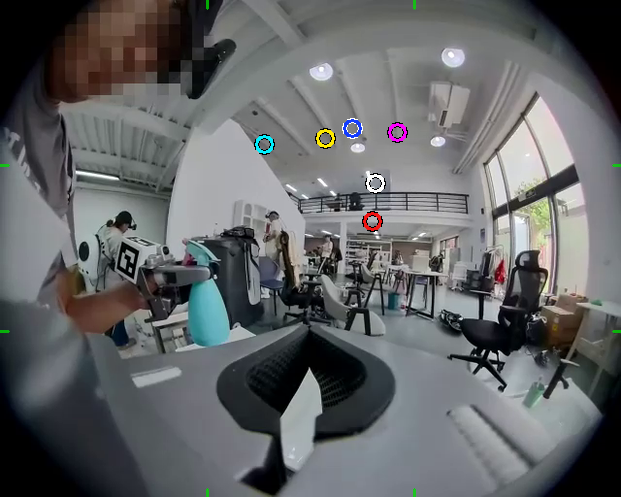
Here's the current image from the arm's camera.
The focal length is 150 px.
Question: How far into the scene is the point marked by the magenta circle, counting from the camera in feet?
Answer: Maybe 14.3 feet.

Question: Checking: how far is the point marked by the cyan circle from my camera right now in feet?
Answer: Roughly 19.0 feet from the viewpoint.

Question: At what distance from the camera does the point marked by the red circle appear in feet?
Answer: Depth: 19.1 feet.

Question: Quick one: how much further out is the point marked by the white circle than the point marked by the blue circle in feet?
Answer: That's about 10.6 feet.

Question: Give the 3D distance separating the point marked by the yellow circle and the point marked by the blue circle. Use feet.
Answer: It's about 4.3 feet.

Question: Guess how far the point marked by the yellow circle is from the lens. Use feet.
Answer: I'd estimate 18.6 feet.

